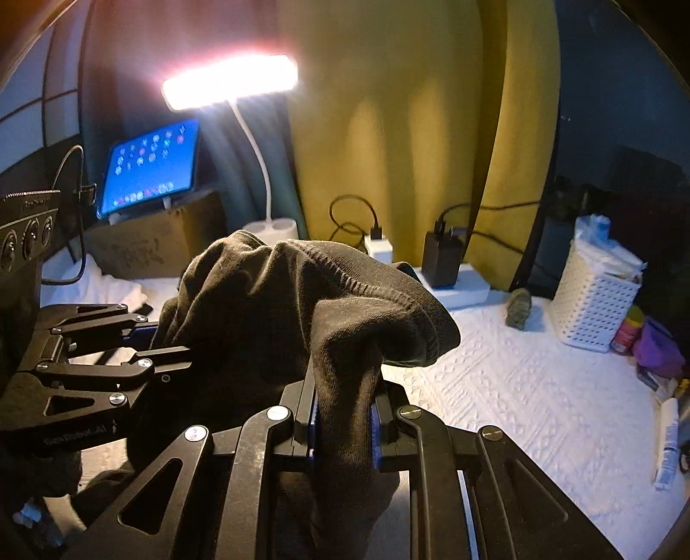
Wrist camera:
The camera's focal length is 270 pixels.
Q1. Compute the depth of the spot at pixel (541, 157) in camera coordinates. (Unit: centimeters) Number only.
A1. 20.4

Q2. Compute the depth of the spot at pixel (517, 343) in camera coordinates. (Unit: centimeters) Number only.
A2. 27.1

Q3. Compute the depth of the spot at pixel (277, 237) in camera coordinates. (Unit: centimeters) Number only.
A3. 39.7

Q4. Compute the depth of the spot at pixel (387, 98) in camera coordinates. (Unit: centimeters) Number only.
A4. 24.4

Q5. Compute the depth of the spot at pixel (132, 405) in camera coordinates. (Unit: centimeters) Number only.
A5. 7.5

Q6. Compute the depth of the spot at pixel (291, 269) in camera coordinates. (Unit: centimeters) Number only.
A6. 12.9

